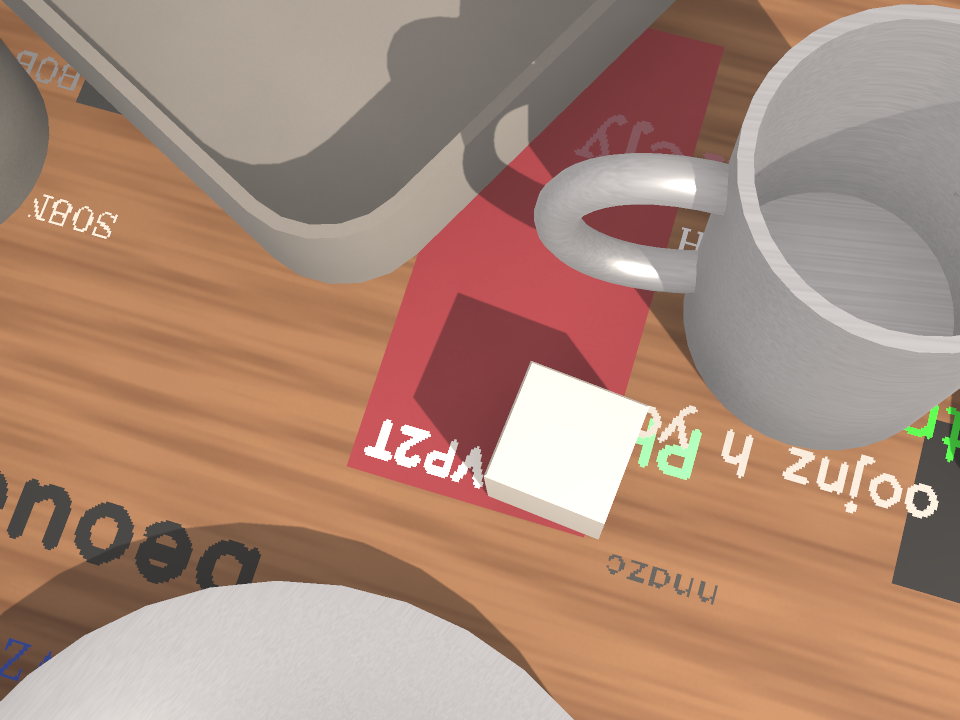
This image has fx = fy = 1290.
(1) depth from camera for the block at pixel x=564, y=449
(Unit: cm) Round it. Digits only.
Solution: 28
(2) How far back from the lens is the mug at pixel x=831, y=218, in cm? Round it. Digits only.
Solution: 31
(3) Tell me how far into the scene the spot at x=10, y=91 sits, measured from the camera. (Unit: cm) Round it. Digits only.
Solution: 31
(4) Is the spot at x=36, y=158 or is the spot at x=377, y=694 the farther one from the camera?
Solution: spot at x=36, y=158
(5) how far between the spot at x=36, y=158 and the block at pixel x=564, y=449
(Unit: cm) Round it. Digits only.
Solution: 16
